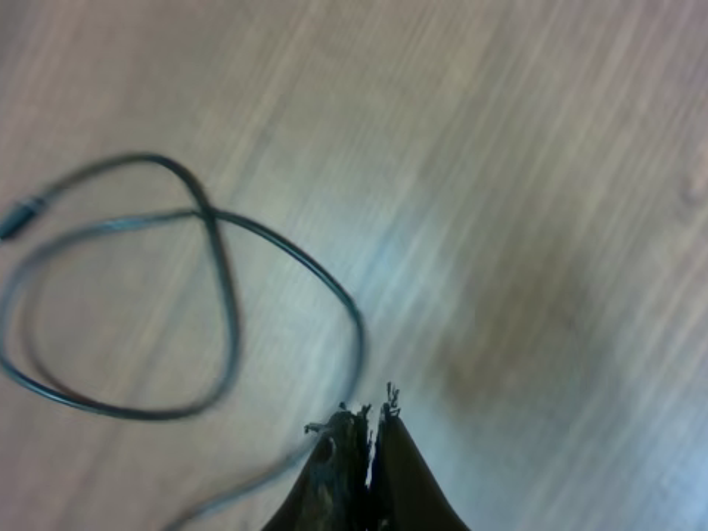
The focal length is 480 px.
[request] Pick the nearer of the point at x=509, y=80 and the point at x=89, y=84. Use a full sentence.
[reply] Between the point at x=509, y=80 and the point at x=89, y=84, the one that comes first in depth is the point at x=509, y=80.
[request] Compute the depth of the point at x=102, y=188 in camera coordinates. Answer in mm. No need to be exact. Tell me briefly.
[reply] The point at x=102, y=188 is at a depth of 272 mm.
[request] Please identify which of the point at x=462, y=105 and the point at x=37, y=205 is nearest the camera. Use a full sentence.
[reply] Comparing how far the point at x=462, y=105 and the point at x=37, y=205 are from the camera, the nearer is the point at x=462, y=105.
[request] How distant is the point at x=102, y=188 from the point at x=89, y=84? Answer in mm. No need to be exact. Use a full sentence.
[reply] The 3D distance between the point at x=89, y=84 and the point at x=102, y=188 comes to 61 mm.
[request] Distance from camera: which is greater, the point at x=494, y=136 or the point at x=6, y=459? Use a full sentence.
[reply] Of the point at x=494, y=136 and the point at x=6, y=459, the camera is farther from the point at x=6, y=459.
[request] distance between the point at x=6, y=459 and the point at x=37, y=205? Answer in mm. No need to be exact. Use a full sentence.
[reply] Taking depth into account, the point at x=6, y=459 and the point at x=37, y=205 are 142 mm apart.
[request] Between the point at x=462, y=105 and the point at x=494, y=136, what's the distance? Answer in mm. No need to be exact. Use a full sentence.
[reply] Measured in 3D, the distance from the point at x=462, y=105 to the point at x=494, y=136 is 23 mm.
